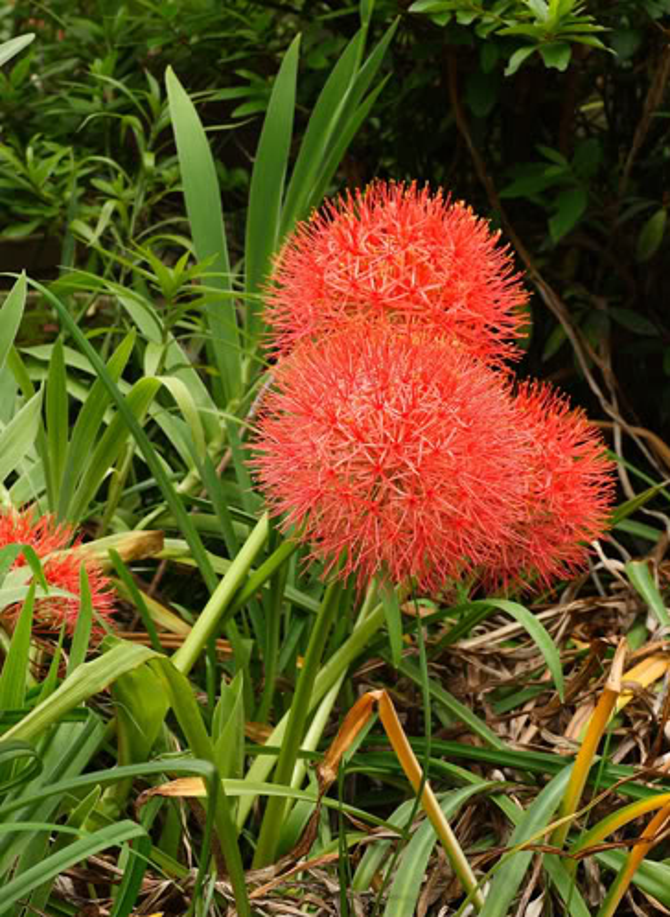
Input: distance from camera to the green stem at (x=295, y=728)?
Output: The green stem at (x=295, y=728) sits about 123.3 cm away.
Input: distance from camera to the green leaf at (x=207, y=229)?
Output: The green leaf at (x=207, y=229) sits about 160.7 cm away.
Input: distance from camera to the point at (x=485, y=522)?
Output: The point at (x=485, y=522) sits about 112.7 cm away.
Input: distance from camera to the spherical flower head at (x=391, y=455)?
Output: The spherical flower head at (x=391, y=455) sits about 108.7 cm away.
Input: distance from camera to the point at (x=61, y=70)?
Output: The point at (x=61, y=70) sits about 219.4 cm away.
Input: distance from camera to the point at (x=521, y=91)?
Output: The point at (x=521, y=91) sits about 204.7 cm away.
